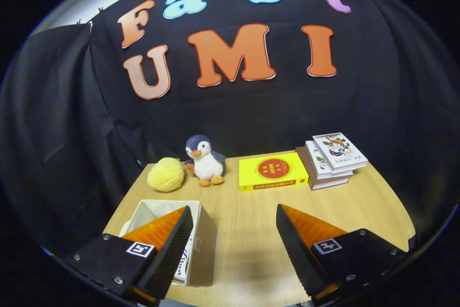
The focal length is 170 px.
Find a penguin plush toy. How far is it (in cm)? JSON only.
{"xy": [206, 160], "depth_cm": 63.5}
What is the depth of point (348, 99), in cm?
66.8
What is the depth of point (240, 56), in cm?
66.1
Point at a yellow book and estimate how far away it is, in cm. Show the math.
Location: (273, 170)
Opposite edges: (238, 175), (304, 167)
Apparent span = √((304 − 238)² + (175 − 167)²) = 66 px
True span ≈ 26.3 cm
Distance from the camera = focal length × true span ÷ apparent span = 170 × 26.3 ÷ 66 = 67.7 cm
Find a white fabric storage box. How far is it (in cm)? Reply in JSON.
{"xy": [202, 236], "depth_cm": 31.8}
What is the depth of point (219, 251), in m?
0.368
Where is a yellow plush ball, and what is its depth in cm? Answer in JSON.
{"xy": [166, 174], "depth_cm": 61.5}
